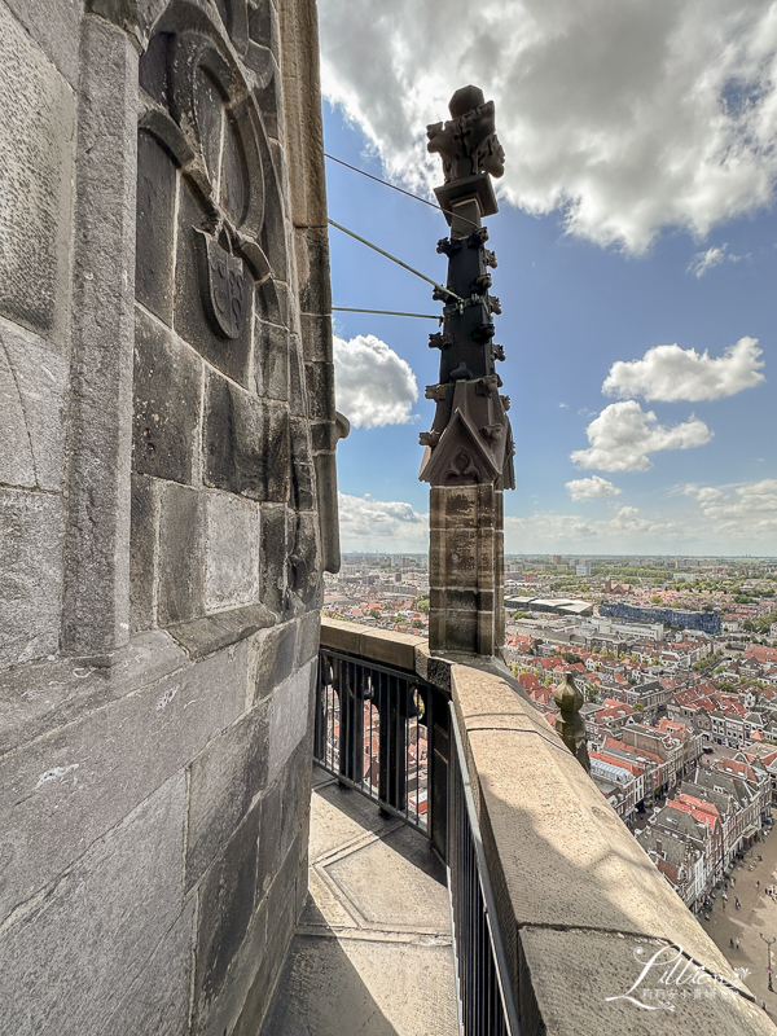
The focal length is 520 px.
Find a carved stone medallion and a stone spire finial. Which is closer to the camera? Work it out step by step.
Carved stone medallion: pixel (220, 285), depth ≈ 166.0 cm
Stone spire finial: pixel (466, 396), depth ≈ 417.6 cm
Compare the depths: 166.0 < 417.6
Closer: carved stone medallion
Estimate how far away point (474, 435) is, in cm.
401.1
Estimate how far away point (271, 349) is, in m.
2.00
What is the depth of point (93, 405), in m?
1.18
